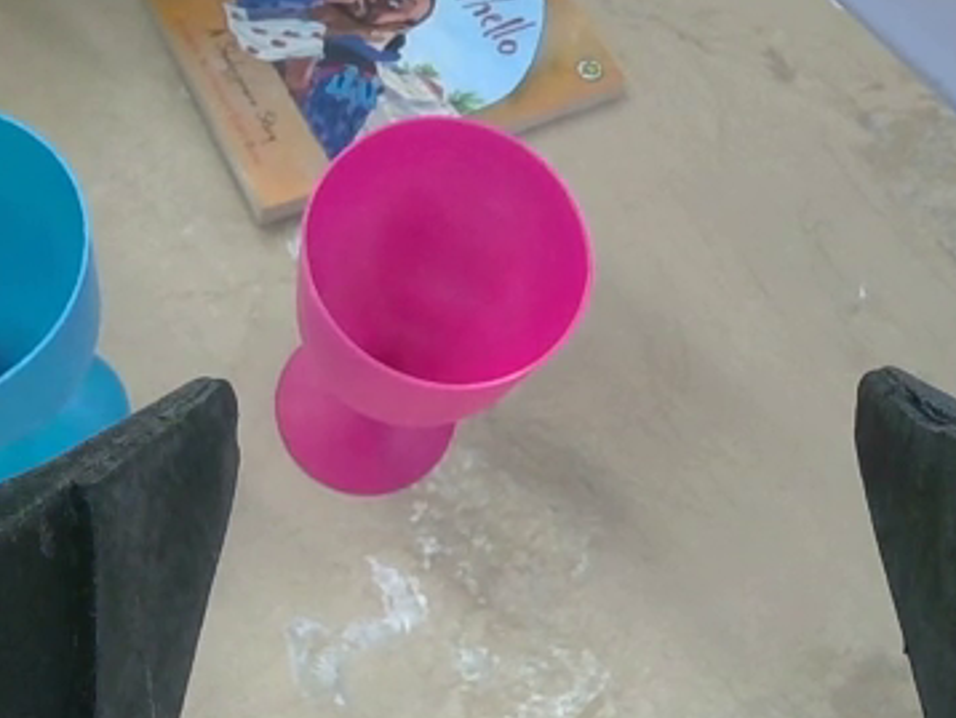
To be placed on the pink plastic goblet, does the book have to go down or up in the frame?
down
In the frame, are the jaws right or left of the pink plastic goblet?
right
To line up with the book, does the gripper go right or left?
left
